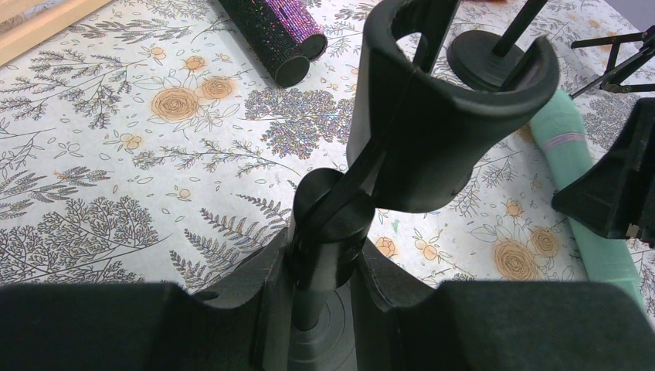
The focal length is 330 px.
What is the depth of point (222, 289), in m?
0.078
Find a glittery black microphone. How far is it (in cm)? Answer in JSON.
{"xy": [280, 30], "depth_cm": 32.3}
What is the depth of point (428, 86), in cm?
6.2
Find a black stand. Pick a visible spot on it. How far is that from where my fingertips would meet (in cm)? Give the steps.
Where the fingertips would meet: at (324, 231), depth ≈ 14.9 cm
Black stand: at (617, 73), depth ≈ 39.8 cm
Ahead = object depth − fingertip depth = 39.8 − 14.9 = 24.9 cm
Right of the fingertips ≈ 35.2 cm
Down from the fingertips ≈ -15.9 cm
Total distance = √(ahead² + right² + down²) = √(24.9² + 35.2² + (-15.9)²) = 46.0 cm
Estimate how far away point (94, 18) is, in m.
0.328
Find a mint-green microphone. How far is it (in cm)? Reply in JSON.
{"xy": [558, 121], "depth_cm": 33.0}
